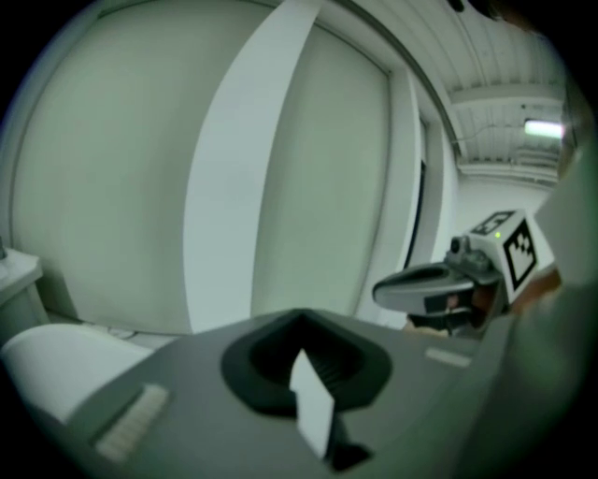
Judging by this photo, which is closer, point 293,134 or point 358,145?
point 293,134

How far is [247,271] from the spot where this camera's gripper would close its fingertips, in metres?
0.352

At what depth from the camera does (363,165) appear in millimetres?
726

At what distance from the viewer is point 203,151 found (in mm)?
294

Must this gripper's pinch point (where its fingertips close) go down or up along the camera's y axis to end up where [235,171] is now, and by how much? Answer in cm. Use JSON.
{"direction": "up", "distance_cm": 23.8}

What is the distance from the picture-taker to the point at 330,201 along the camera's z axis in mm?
676

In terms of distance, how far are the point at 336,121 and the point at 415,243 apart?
1.443m

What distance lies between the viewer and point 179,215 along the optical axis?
41.1 centimetres

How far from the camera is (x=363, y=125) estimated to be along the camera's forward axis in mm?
675

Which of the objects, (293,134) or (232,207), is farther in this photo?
(293,134)

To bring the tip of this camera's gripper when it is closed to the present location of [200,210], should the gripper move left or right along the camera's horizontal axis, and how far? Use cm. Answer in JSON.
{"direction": "left", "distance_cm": 27.3}

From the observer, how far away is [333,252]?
74.5 cm

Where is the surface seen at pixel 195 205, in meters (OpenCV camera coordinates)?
(-0.275, -0.089, 0.318)

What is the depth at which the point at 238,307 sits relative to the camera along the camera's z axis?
0.422 metres

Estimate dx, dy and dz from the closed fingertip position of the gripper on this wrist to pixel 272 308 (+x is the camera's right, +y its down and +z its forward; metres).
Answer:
(-0.145, 0.292, 0.544)

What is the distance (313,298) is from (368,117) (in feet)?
3.846

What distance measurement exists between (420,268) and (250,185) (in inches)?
16.40

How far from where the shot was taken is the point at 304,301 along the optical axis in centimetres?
72.9

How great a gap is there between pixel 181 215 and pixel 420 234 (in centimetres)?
192.0

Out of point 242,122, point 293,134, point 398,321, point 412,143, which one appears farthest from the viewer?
point 398,321

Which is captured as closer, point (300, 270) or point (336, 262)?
point (300, 270)

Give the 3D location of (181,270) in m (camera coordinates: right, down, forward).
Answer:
(-0.457, 0.123, 0.445)

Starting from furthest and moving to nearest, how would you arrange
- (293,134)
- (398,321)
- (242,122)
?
1. (398,321)
2. (293,134)
3. (242,122)

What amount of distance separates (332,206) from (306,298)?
509 mm

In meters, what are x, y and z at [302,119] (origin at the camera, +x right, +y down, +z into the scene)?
(0.011, -0.548, 0.530)

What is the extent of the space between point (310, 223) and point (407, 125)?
0.977 meters

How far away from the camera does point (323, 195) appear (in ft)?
2.149
